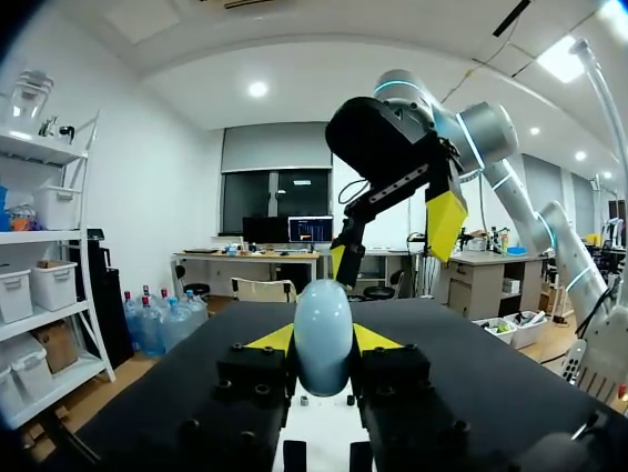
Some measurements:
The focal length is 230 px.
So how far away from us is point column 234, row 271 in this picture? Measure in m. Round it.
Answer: approx. 2.88 meters
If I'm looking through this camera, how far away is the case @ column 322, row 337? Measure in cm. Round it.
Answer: approx. 8 centimeters
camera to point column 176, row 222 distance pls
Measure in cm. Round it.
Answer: approx. 244 centimeters
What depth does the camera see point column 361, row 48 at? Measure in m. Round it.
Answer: approx. 1.41 meters
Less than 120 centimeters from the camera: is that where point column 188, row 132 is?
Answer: no
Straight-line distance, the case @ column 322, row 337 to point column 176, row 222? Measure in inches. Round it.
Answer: approx. 113 inches
